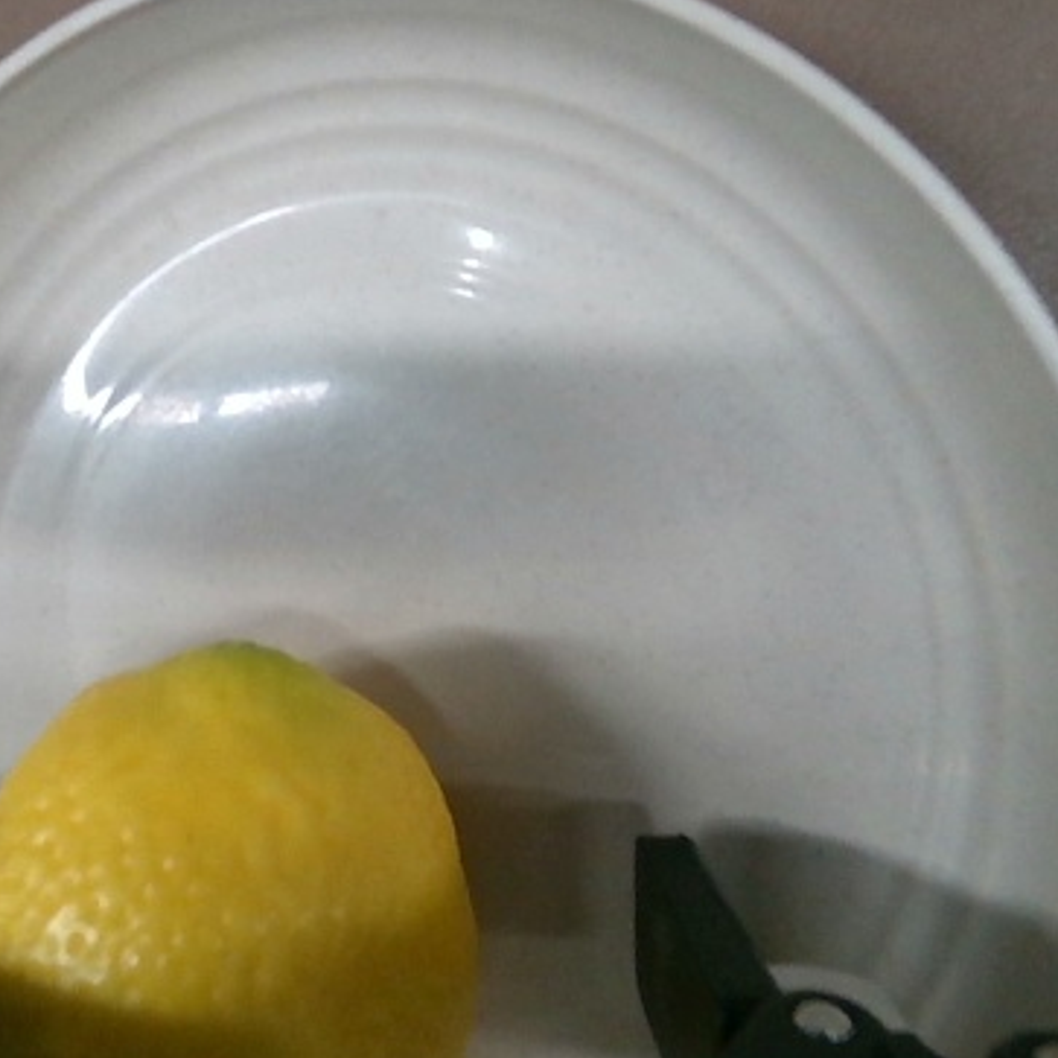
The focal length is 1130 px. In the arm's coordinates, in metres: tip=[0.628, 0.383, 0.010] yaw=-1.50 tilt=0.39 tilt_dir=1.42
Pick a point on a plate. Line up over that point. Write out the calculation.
Plate: pixel (607, 473)
Where the gripper would land: (306, 855)
Offset right in the picture ≈ 0.042 m
Offset up in the picture ≈ 0.055 m
Picture right, in the arm's axes = (cos(yaw), sin(yaw)) = (cos(-1.50), sin(-1.50)) = (0.071, -0.997)
Picture up, in the arm's axes = (-sin(yaw), cos(yaw)) = (0.997, 0.071)
Move = offset right * picture right + offset up * picture up = 0.042 * (0.071, -0.997) + 0.055 * (0.997, 0.071) = (0.058, -0.038) m
Target = tip + move = (0.628, 0.383) + (0.058, -0.038) = (0.686, 0.345) m
Distance to move = sqrt(0.058^2 + (-0.038)^2) = 0.069 m
Lined up before moving (within 0.02 m)? 0.069 >= 0.02, so no
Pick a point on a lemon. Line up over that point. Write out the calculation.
Lemon: pixel (217, 910)
Where the gripper would land: (306, 855)
Offset right in the picture ≈ 0.011 m, ignoring height (the point only appears left of the landing spot because of the viewpoint)
Offset up in the picture ≈ 0.011 m, ignoring height (the point only appears below the landing spot because of the viewpoint)
Picture right, in the arm's axes = (cos(yaw), sin(yaw)) = (cos(-1.50), sin(-1.50)) = (0.071, -0.997)
Picture up, in the arm's axes = (-sin(yaw), cos(yaw)) = (0.997, 0.071)
Move = offset right * picture right + offset up * picture up = 0.011 * (0.071, -0.997) + 0.011 * (0.997, 0.071) = (0.012, -0.010) m
Target = tip + move = (0.628, 0.383) + (0.012, -0.010) = (0.640, 0.373) m
Distance to move = sqrt(0.012^2 + (-0.010)^2) = 0.016 m
Lined up before moving (within 0.02 m)? 0.016 < 0.02, so yes
